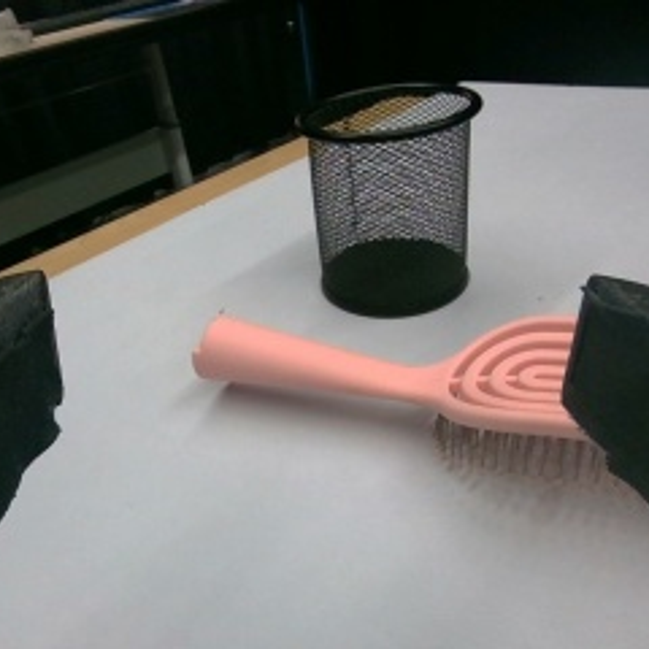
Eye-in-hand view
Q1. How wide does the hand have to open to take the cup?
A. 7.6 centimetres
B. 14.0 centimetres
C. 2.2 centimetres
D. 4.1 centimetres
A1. A

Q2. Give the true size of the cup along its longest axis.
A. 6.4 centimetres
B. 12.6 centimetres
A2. B

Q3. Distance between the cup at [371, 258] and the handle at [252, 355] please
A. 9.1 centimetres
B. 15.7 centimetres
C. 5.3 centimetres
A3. A

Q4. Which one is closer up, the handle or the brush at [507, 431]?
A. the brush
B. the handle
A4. A

